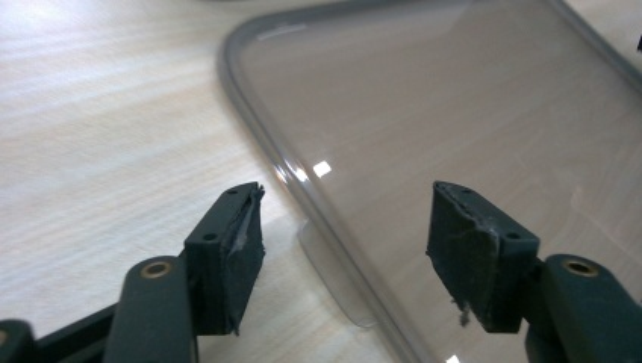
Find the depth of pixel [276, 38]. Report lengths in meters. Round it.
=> 0.17 meters from the camera.
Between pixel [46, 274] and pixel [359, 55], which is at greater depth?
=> I think pixel [359, 55].
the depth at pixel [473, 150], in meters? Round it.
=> 0.18 meters from the camera.
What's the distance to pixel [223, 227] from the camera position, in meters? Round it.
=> Looks like 0.07 meters.
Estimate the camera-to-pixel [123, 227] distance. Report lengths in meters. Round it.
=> Its depth is about 0.11 meters.
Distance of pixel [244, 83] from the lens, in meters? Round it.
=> Its depth is about 0.15 meters.
